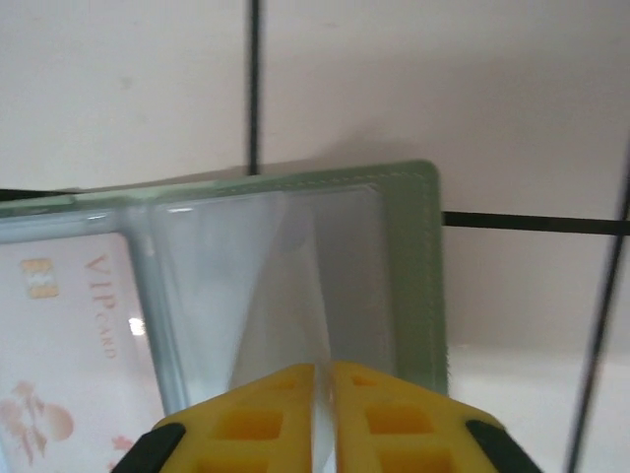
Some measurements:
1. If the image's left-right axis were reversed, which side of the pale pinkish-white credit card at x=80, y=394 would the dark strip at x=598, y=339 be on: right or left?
left
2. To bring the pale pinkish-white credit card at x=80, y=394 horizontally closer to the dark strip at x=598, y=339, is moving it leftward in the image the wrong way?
yes
